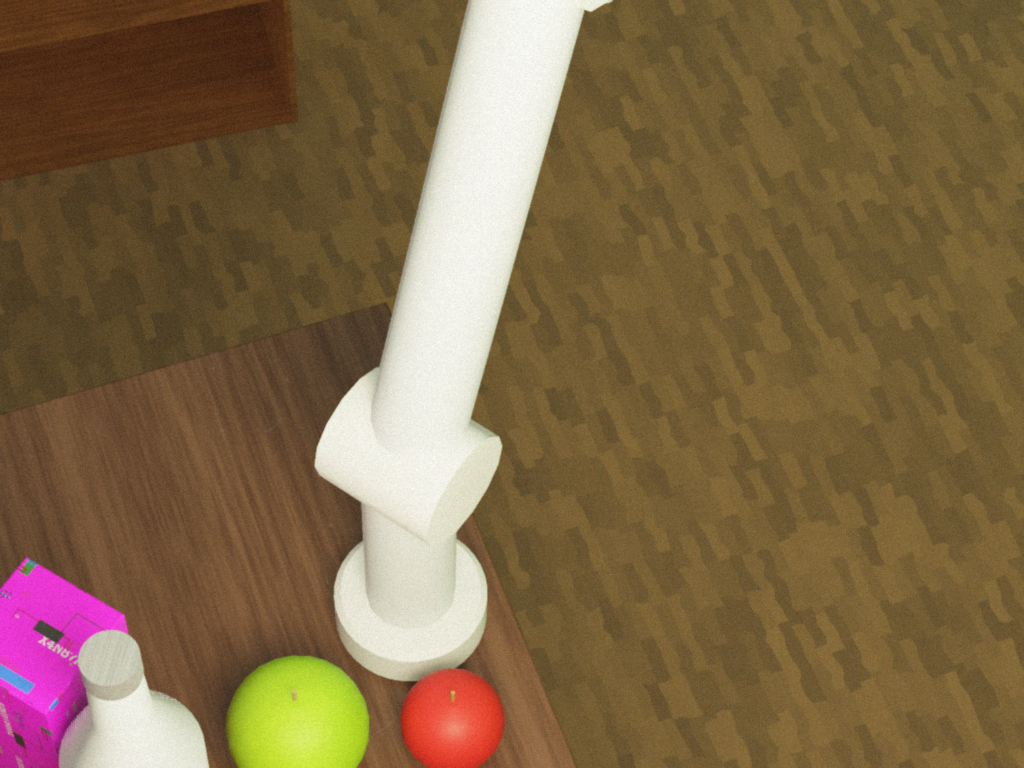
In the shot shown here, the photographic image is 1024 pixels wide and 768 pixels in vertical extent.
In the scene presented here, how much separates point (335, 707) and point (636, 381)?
112.7cm

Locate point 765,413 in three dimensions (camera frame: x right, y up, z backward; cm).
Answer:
(24.9, -2.9, -259.2)

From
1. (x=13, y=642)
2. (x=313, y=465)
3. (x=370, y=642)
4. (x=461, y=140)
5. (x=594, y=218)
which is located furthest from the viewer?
(x=594, y=218)

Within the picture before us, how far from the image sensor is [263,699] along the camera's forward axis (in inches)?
59.79

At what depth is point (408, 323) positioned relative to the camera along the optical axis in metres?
1.377

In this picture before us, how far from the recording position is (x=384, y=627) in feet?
5.213

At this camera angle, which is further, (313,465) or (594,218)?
(594,218)

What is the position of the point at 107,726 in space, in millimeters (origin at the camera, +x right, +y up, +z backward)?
(-201, -170, -1313)

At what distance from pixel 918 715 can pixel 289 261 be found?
2.549 feet

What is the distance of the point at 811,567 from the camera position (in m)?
2.503

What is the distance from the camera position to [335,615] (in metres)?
1.622

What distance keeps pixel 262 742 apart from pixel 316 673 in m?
0.051

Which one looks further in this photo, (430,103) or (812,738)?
(430,103)

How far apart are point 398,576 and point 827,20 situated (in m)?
1.476

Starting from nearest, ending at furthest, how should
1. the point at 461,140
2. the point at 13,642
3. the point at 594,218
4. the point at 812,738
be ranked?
the point at 461,140
the point at 13,642
the point at 812,738
the point at 594,218

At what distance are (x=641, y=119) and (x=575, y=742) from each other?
0.718 m

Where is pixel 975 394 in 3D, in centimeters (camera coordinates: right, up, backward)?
(45.8, -1.0, -261.0)

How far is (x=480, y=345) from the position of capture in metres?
1.386

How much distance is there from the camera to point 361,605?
159.6 centimetres

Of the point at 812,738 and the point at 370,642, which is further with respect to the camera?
the point at 812,738

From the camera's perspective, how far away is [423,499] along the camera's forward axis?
4.685 feet

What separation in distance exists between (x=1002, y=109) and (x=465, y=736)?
1463 millimetres

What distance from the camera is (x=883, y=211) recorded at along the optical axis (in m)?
2.725
